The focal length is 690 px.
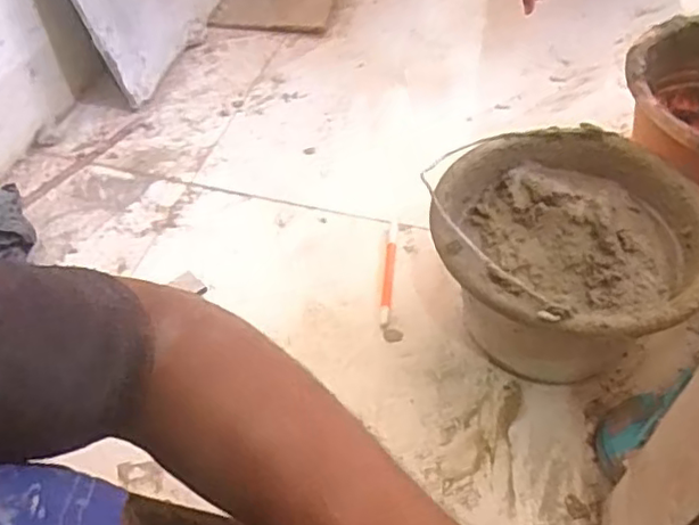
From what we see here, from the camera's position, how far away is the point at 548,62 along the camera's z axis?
1044 mm

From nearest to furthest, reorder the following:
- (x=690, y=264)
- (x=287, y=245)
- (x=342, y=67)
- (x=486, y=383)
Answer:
(x=690, y=264) → (x=486, y=383) → (x=287, y=245) → (x=342, y=67)

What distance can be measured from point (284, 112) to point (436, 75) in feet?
0.80

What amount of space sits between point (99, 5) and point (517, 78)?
58.7 cm

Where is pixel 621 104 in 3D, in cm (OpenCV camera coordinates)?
(38.6, -22.5, 97.0)

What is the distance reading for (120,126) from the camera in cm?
96.1

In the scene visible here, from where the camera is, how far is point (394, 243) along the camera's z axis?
2.652ft

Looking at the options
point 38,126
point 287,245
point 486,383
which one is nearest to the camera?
point 486,383

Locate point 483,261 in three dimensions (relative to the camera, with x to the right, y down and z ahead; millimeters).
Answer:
(111, -1, 571)

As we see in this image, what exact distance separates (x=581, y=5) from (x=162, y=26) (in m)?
0.67

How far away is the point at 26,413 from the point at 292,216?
1.930ft

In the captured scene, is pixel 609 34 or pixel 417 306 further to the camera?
pixel 609 34

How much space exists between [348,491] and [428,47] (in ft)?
3.13

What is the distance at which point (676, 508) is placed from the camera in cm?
41.6

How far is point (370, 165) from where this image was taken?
931 mm

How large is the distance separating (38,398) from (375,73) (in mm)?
855

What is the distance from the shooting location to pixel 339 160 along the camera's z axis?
93.1cm

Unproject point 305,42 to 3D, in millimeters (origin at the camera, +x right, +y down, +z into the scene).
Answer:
(-67, -342, 1091)

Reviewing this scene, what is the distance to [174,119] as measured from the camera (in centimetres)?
96.7

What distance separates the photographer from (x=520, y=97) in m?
1.00

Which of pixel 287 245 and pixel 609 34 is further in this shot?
pixel 609 34

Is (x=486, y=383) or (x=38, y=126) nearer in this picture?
(x=486, y=383)

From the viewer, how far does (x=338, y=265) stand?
0.79 meters
